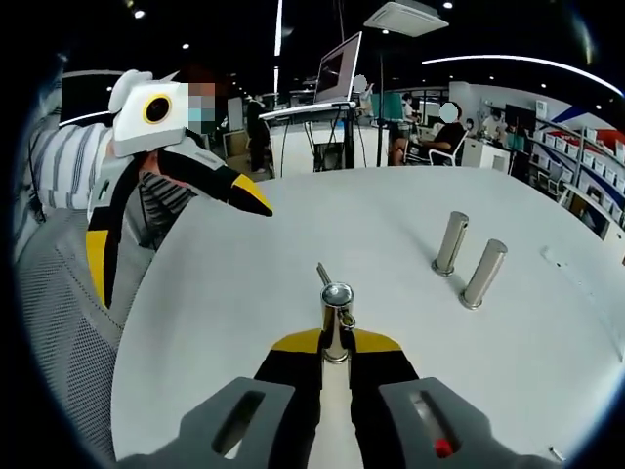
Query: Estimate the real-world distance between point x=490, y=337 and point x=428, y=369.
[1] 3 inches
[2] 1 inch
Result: [1]
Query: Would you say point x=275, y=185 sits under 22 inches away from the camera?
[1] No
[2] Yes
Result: [2]
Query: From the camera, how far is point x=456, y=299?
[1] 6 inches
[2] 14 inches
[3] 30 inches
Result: [1]
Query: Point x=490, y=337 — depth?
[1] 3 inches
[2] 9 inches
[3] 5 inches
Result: [3]
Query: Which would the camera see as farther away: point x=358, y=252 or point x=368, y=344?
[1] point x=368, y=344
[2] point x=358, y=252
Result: [2]
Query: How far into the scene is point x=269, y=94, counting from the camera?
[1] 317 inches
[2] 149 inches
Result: [2]
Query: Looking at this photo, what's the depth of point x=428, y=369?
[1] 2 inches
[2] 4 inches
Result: [2]
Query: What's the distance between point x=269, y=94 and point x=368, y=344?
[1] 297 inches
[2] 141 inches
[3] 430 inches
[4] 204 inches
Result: [4]
